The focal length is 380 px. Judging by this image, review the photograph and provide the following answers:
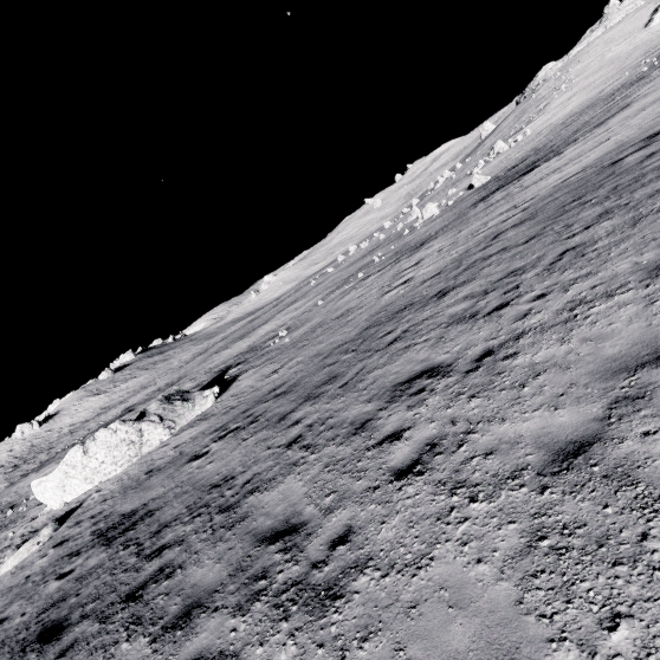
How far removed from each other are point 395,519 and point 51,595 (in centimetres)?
995

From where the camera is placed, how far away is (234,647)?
4578mm

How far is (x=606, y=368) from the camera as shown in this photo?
16.4ft

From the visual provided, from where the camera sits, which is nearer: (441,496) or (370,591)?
(370,591)

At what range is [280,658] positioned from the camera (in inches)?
161

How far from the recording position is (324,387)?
11356 mm

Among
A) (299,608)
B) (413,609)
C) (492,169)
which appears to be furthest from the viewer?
(492,169)

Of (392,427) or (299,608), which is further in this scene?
(392,427)

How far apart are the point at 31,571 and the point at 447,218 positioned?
31439mm

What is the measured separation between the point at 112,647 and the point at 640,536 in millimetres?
7383

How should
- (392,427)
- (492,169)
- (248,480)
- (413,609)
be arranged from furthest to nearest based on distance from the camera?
(492,169), (248,480), (392,427), (413,609)

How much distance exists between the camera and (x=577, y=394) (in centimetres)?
491

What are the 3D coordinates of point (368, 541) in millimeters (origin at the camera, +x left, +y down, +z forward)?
(-484, 2678, 4857)

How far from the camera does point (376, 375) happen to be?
958 cm

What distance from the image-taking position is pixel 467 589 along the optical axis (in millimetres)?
3572

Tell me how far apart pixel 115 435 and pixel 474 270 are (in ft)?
57.8

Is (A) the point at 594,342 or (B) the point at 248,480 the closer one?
(A) the point at 594,342

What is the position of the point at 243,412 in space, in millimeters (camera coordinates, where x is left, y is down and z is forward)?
(3461, 3255, 15015)

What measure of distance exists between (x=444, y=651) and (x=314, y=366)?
37.8 ft

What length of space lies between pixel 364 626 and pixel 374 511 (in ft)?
4.98

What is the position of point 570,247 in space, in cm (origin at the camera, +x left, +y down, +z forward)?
(-578, -198, 916)

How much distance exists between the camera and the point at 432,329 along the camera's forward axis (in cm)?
1002

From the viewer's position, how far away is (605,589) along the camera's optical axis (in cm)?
295
